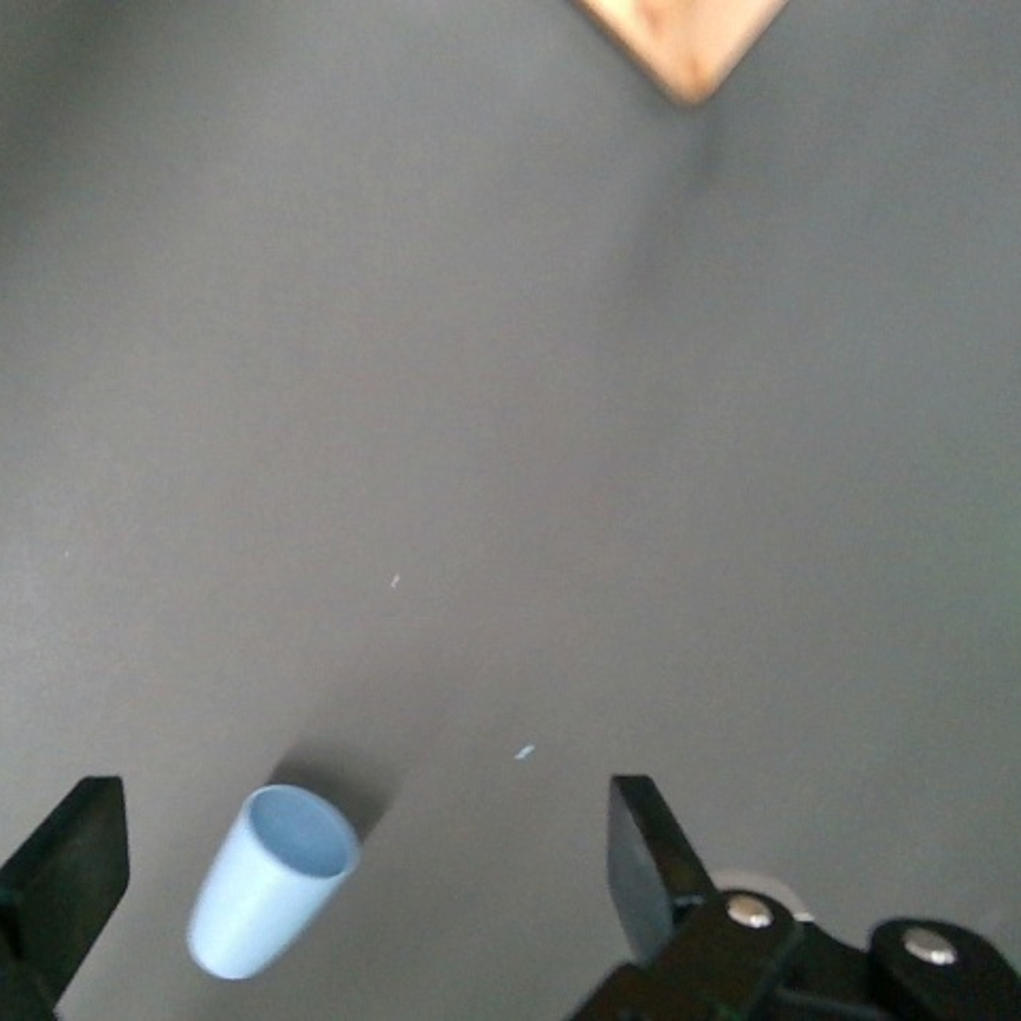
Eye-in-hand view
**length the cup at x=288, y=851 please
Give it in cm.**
12.9 cm

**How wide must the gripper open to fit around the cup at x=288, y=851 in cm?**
7.0 cm

